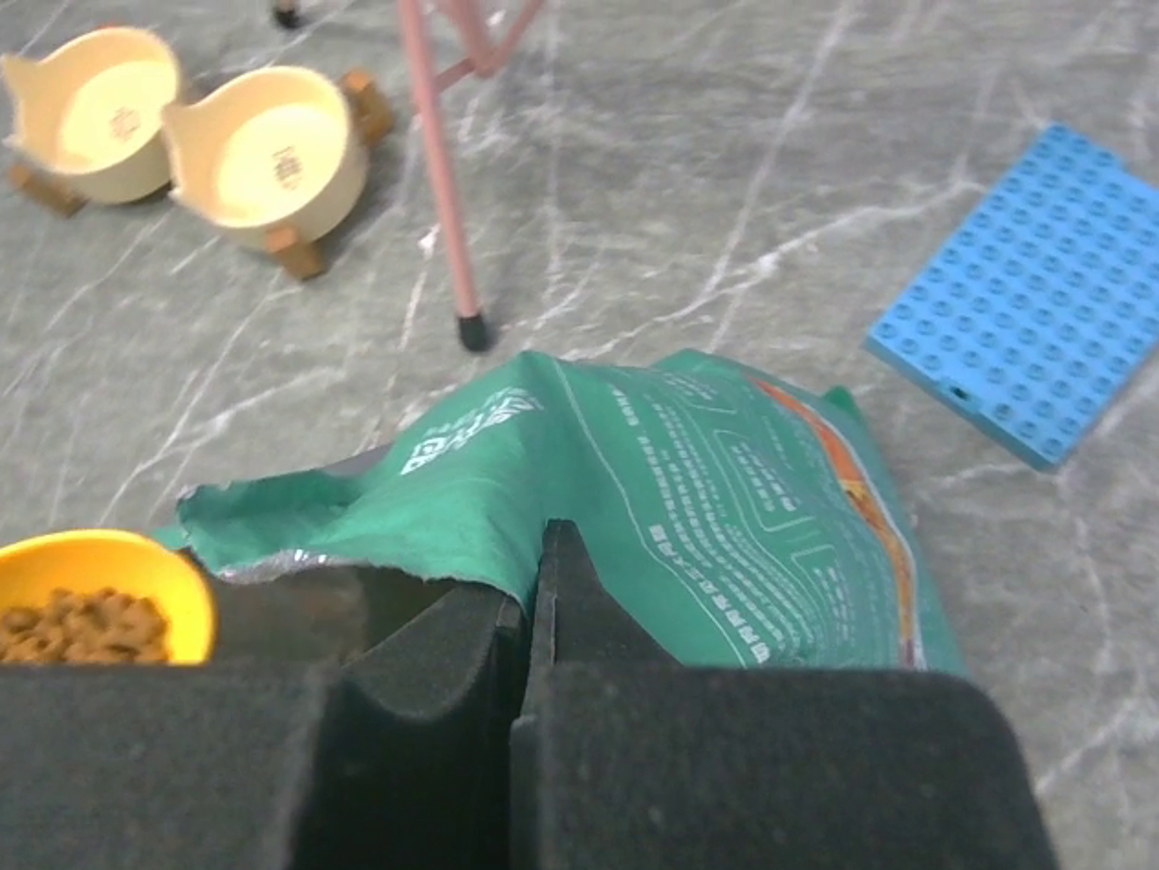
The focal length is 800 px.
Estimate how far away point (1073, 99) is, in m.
0.526
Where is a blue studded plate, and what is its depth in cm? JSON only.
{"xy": [1035, 312], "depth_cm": 46.7}
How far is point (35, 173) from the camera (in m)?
0.571
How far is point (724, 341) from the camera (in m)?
0.509
